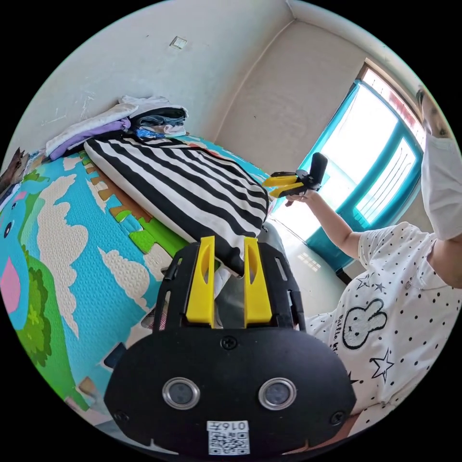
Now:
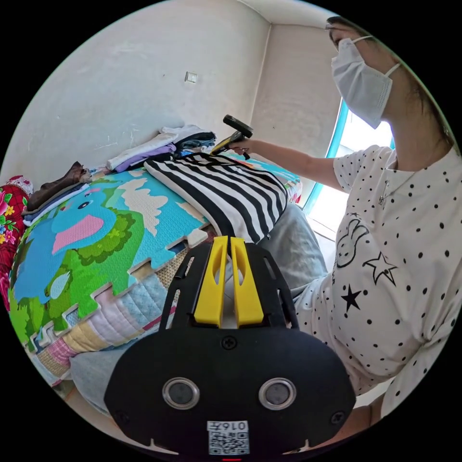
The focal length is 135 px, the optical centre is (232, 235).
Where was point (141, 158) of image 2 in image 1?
[82, 138]
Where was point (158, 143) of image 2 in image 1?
[109, 117]
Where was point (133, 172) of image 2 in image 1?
[67, 161]
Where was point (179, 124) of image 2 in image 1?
[145, 95]
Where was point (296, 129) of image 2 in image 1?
[279, 125]
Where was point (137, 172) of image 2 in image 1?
[72, 160]
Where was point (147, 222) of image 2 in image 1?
[62, 301]
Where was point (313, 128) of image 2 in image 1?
[298, 128]
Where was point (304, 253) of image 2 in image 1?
hidden
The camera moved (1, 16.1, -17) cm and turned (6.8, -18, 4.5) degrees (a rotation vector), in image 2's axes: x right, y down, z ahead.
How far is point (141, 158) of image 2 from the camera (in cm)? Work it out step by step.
Same point in image 1: (82, 138)
Lens distortion: too large to triangulate
Depth by eye ≈ 66.8 cm
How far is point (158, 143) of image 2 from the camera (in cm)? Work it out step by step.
Same point in image 1: (109, 117)
Lens distortion: too large to triangulate
Depth by eye ≈ 73.6 cm
